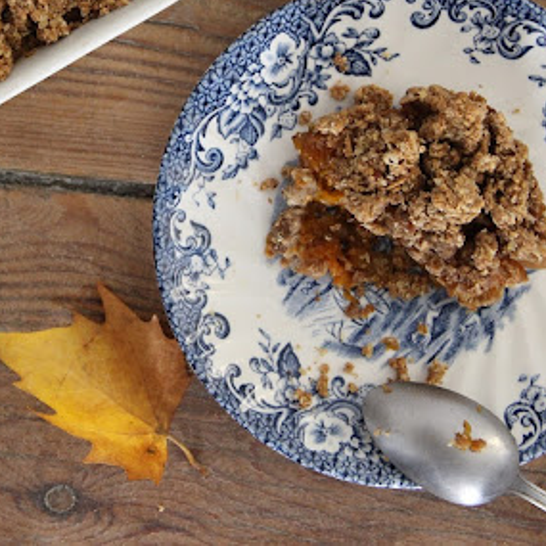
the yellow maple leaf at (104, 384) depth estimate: 0.52 meters
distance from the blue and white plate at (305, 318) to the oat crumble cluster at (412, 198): 0.06 meters
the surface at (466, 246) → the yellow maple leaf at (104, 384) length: 0.14 meters
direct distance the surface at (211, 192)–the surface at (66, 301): 0.07 meters
